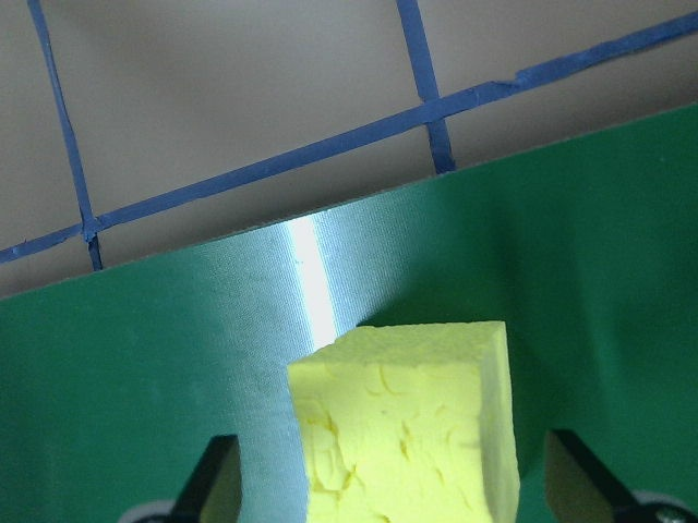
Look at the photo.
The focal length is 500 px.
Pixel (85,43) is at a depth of 335mm.
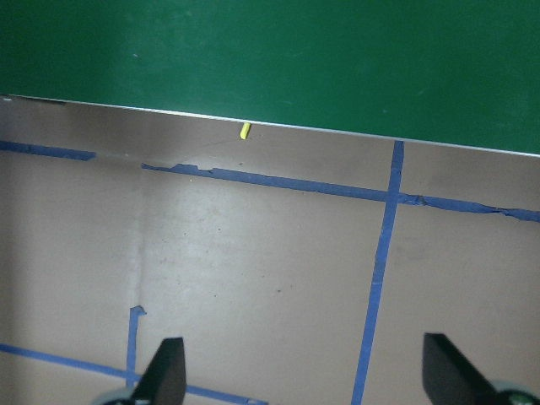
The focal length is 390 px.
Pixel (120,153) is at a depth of 410mm.
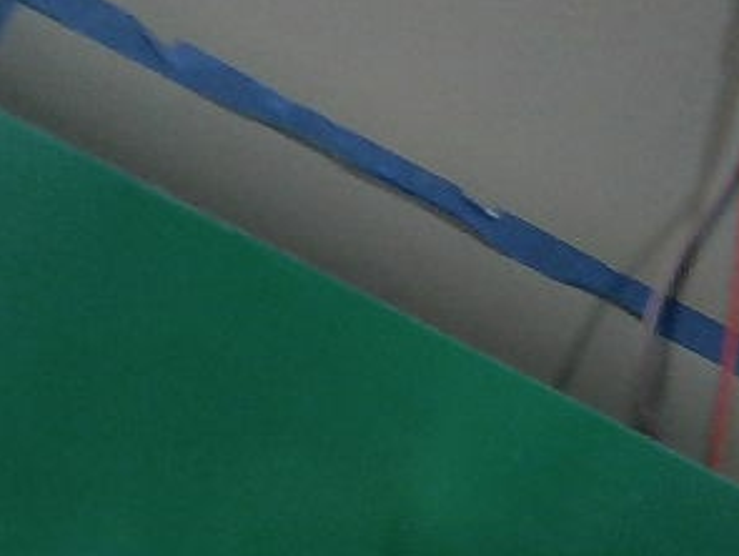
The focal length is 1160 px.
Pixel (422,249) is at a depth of 297mm.
